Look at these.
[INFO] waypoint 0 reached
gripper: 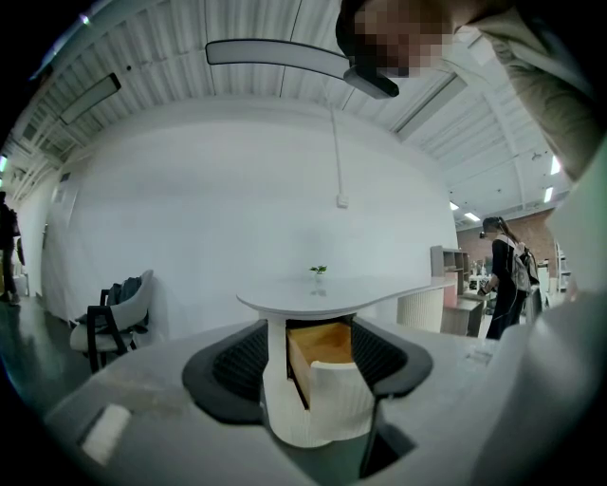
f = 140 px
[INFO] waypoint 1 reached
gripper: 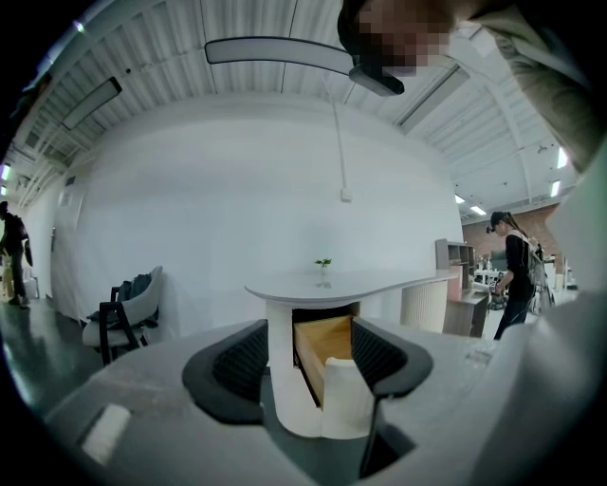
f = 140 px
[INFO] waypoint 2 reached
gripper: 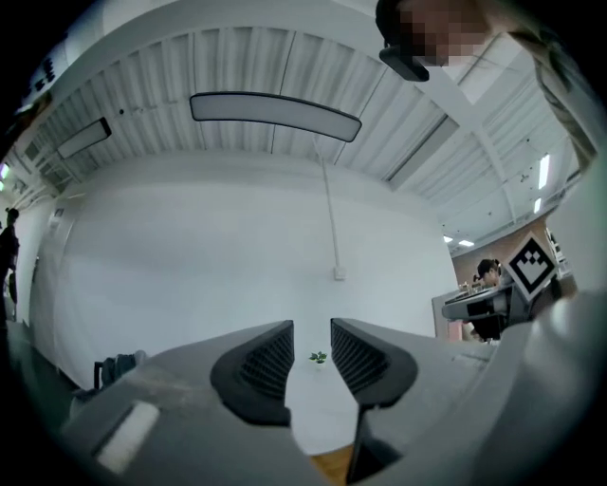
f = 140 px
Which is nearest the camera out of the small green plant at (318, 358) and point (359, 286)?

the small green plant at (318, 358)

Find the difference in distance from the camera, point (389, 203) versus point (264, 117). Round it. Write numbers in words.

eighty-one centimetres

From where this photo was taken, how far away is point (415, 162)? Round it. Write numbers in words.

one hundred twenty-seven centimetres

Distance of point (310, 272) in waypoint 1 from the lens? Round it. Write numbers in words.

ninety-three centimetres

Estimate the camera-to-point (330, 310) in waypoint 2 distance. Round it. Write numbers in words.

ninety centimetres

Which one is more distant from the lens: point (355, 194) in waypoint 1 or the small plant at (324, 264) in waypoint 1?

point (355, 194) in waypoint 1

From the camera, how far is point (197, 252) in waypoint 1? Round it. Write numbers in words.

eighty centimetres

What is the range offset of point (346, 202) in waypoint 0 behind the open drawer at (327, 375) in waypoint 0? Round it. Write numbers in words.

eighty-six centimetres

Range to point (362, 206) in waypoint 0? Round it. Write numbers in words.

one hundred eleven centimetres

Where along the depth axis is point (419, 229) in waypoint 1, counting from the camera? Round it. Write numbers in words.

one hundred twenty-one centimetres

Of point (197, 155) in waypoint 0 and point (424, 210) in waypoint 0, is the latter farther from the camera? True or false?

true

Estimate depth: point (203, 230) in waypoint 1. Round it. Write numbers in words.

eighty-two centimetres

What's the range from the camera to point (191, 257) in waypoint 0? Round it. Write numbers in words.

seventy-five centimetres

